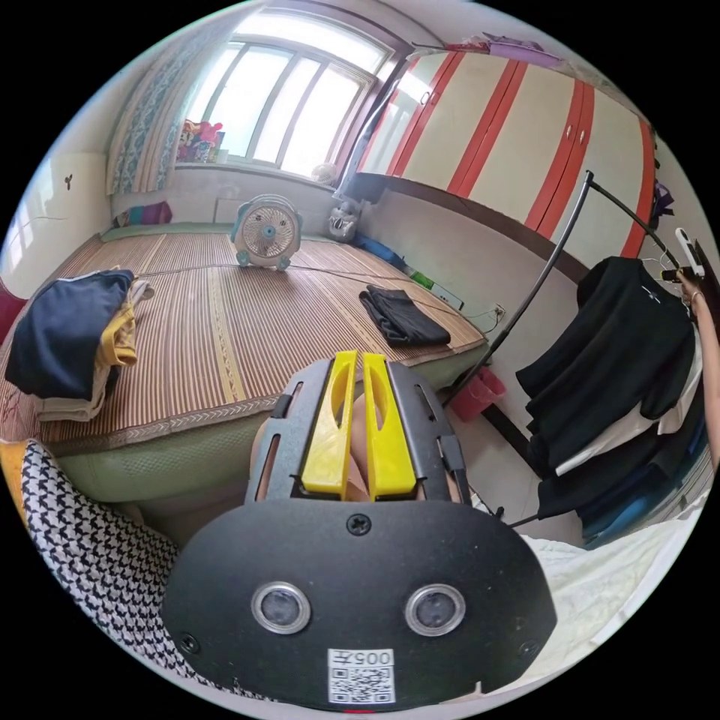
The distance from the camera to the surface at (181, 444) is 304 mm.
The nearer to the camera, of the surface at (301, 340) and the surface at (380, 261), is the surface at (301, 340).
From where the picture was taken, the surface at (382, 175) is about 1302 mm away.
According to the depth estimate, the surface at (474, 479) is 1199 mm from the camera.
